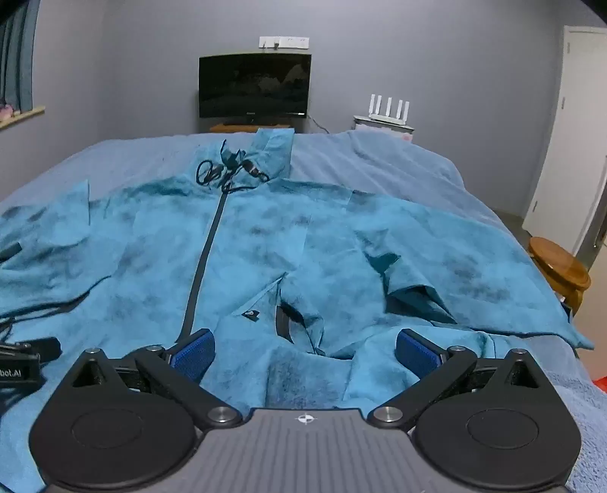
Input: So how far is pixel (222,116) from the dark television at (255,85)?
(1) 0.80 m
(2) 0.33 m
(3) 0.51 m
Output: 2
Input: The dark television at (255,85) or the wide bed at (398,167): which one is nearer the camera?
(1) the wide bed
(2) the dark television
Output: 1
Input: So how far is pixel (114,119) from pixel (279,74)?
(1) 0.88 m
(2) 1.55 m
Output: 2
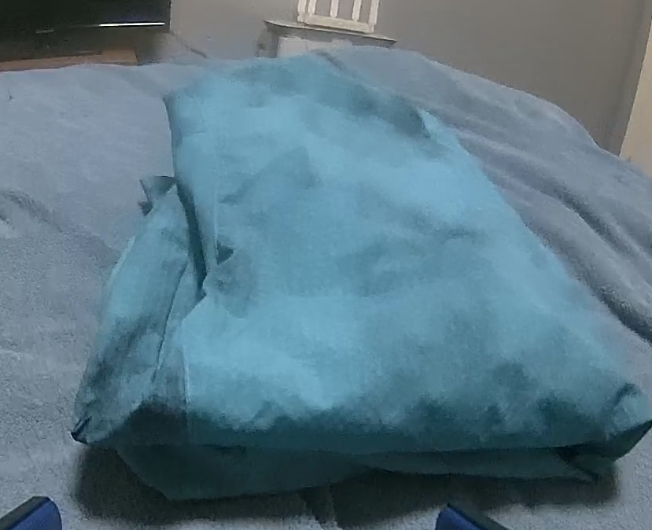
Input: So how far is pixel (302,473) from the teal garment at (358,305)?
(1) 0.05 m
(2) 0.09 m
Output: 2
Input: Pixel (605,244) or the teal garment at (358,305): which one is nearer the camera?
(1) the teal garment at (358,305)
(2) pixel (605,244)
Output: 1
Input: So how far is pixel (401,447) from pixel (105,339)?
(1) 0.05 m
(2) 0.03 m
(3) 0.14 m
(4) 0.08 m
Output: 3
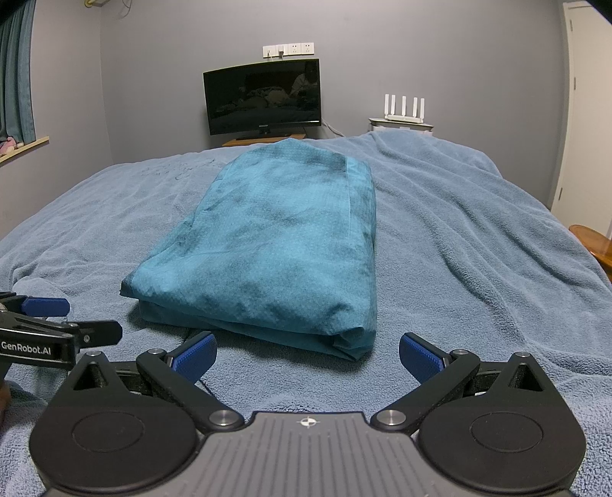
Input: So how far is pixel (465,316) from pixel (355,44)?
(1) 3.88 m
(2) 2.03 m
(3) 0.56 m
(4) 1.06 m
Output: 2
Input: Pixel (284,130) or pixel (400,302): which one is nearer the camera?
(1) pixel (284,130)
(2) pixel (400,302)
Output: 2
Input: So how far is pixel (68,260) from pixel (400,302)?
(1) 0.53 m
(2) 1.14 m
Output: 1
